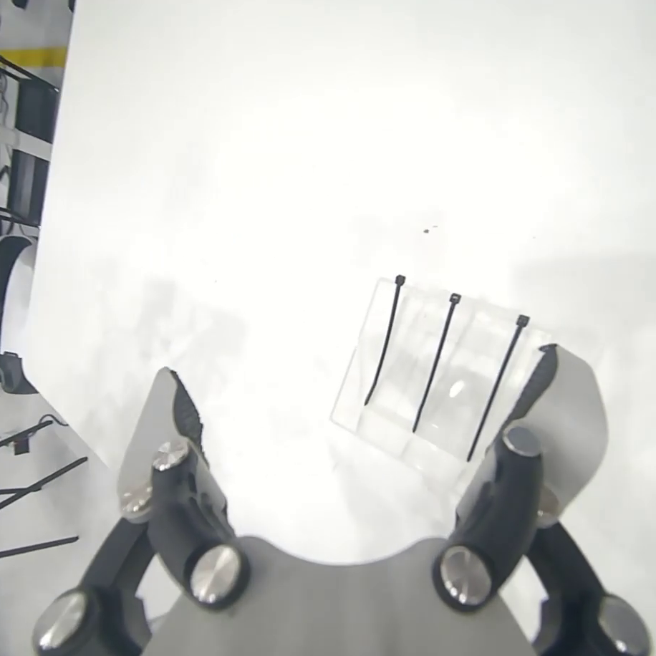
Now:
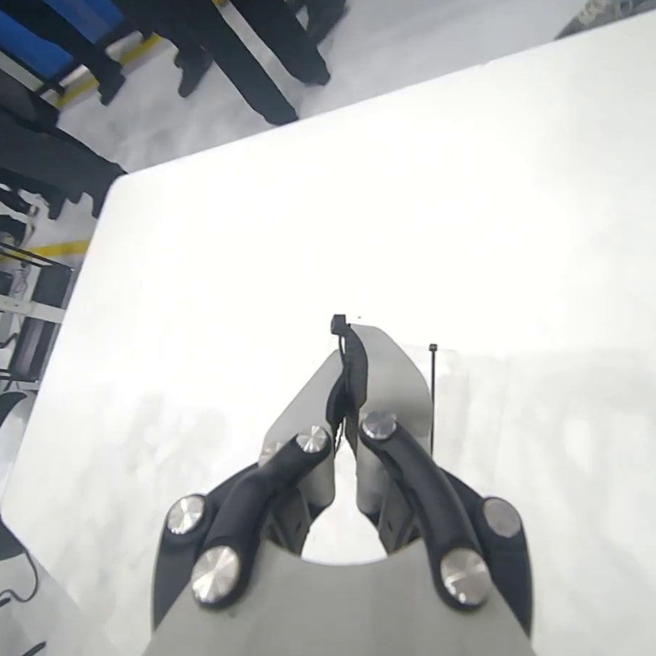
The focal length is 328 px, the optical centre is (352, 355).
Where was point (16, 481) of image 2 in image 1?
[30, 342]
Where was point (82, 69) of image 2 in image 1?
out of view
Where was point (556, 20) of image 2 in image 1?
out of view
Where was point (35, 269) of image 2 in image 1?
[12, 83]
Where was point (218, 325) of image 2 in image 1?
[238, 204]
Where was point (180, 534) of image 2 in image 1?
on the gripper
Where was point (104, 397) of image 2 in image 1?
[108, 272]
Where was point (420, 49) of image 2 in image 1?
out of view
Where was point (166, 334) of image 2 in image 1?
[174, 204]
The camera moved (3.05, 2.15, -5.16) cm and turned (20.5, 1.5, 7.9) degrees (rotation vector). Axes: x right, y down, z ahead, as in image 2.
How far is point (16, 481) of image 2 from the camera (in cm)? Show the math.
In image 1: (30, 342)
Lens distortion: too large to triangulate
Depth by eye ≈ 48.1 cm
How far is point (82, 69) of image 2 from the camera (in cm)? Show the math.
In image 1: out of view, so can't triangulate
Depth by eye ≈ 222.4 cm
